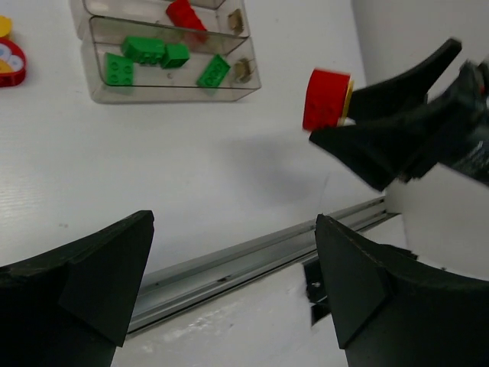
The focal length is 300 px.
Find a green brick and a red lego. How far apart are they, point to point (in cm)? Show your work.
Green brick: at (119, 66), depth ~ 37.0 cm
Red lego: at (328, 87), depth ~ 24.8 cm
Difference in the image plane ~ 23.5 cm
Depth difference = 37.0 - 24.8 = 12.2 cm
Total distance = sqrt(difference in the image plane**2 + depth difference**2) = sqrt(23.5**2 + 12.2**2) = 26.5 cm
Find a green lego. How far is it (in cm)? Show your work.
Position in the image: (218, 68)
Edges: (206, 68), (223, 80)
Size in the image = sqrt((223 - 206)**2 + (80 - 68)**2) = 21 px
Actual size ~ 3.0 cm
Depth = focal length * actual size / size in the image = 300 * 3.0 / 21 = 42.9 cm
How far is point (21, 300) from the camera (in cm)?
6.3
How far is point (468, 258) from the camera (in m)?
0.675
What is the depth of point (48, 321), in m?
0.072
